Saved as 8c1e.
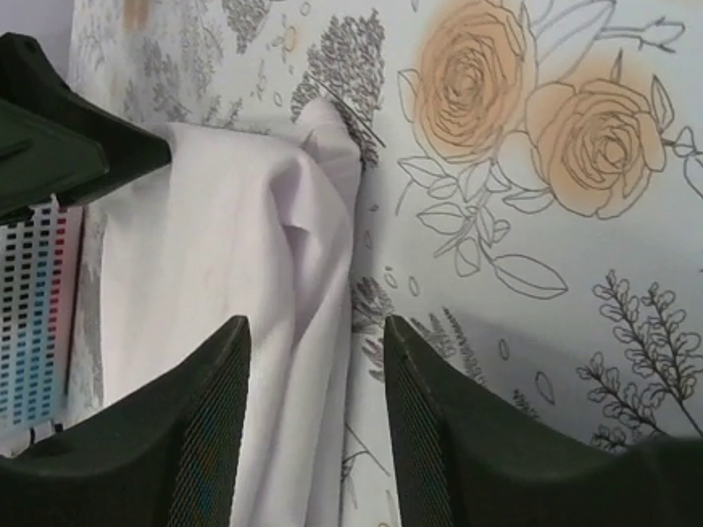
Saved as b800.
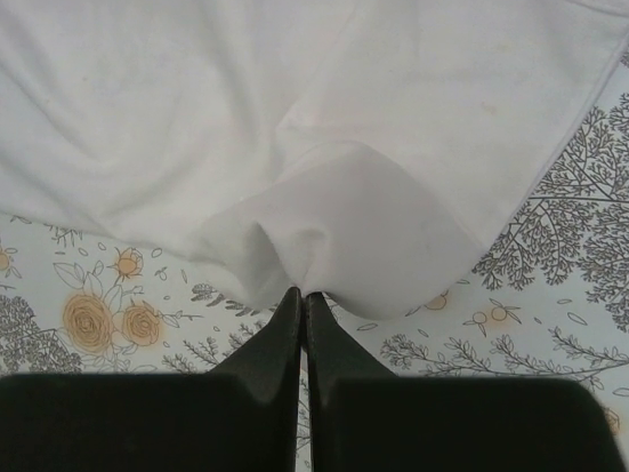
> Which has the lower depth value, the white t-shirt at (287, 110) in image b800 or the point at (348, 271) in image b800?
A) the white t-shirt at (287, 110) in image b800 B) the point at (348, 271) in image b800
B
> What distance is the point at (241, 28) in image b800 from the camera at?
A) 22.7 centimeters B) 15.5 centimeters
A
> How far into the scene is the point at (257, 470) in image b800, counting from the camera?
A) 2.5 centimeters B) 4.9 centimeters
B
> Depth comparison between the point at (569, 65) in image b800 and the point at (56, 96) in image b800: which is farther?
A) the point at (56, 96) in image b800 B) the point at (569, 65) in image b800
A
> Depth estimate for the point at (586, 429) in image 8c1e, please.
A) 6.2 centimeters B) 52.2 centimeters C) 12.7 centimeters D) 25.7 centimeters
C
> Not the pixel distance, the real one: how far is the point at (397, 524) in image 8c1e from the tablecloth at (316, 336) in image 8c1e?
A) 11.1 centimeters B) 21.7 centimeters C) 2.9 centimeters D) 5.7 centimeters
D
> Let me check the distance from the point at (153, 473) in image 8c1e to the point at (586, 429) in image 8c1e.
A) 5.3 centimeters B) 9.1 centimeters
B
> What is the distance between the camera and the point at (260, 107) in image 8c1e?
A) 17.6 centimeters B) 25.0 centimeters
B
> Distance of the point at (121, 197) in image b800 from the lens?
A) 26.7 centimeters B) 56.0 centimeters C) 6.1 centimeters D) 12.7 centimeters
A
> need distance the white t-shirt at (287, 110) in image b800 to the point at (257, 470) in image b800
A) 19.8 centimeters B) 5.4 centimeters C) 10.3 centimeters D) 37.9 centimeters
A
